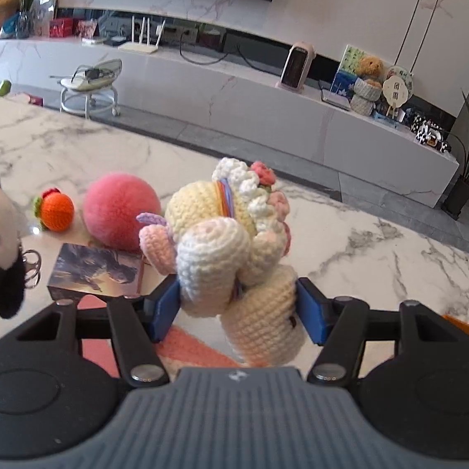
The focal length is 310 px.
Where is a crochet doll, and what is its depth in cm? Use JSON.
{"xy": [222, 234], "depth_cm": 10.6}
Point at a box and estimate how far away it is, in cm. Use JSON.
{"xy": [61, 26], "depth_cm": 143.0}
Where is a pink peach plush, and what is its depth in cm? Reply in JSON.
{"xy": [116, 198], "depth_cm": 27.5}
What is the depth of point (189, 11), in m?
1.409
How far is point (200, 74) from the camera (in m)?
1.358
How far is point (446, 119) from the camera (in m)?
1.447
